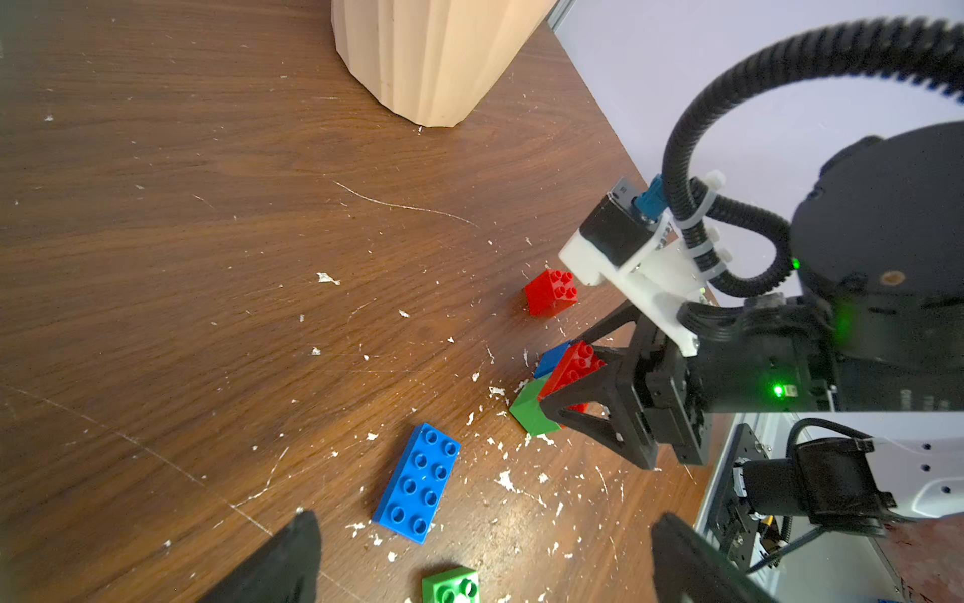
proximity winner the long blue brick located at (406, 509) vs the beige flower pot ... The long blue brick
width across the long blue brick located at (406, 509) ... 1.3 in
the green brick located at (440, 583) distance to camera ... 8.1 in
